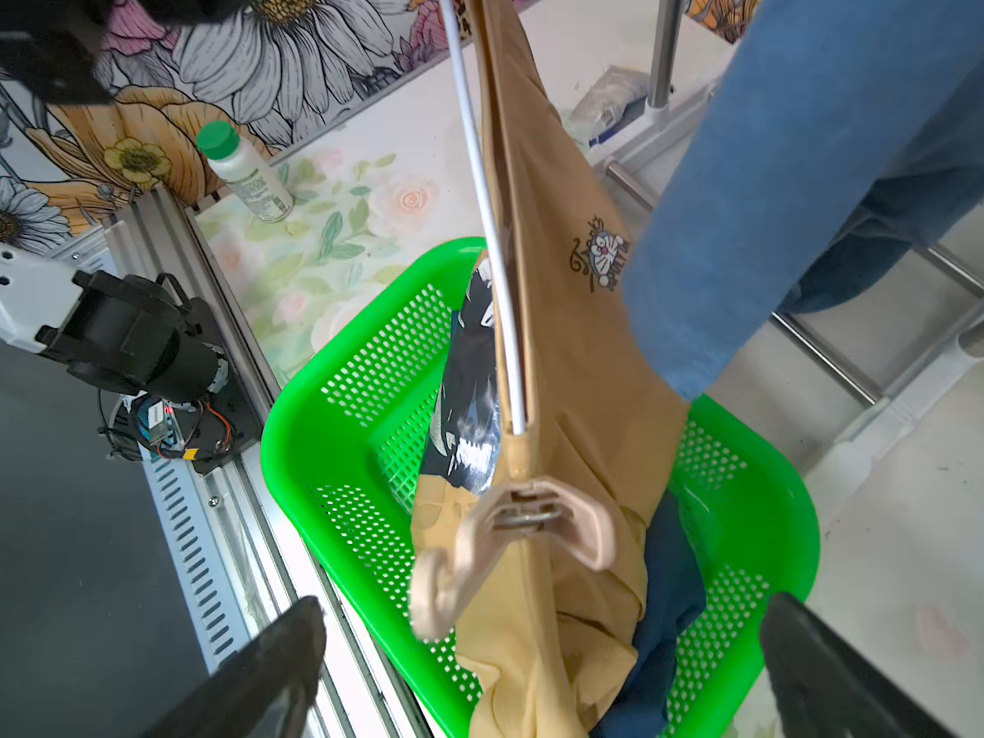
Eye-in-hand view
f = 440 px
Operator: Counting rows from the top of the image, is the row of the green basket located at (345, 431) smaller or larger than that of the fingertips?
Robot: smaller
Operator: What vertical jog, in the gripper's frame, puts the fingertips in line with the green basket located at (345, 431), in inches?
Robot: 5.8 down
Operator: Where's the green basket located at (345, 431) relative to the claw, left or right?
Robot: left
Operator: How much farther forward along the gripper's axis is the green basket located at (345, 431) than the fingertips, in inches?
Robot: 10.7
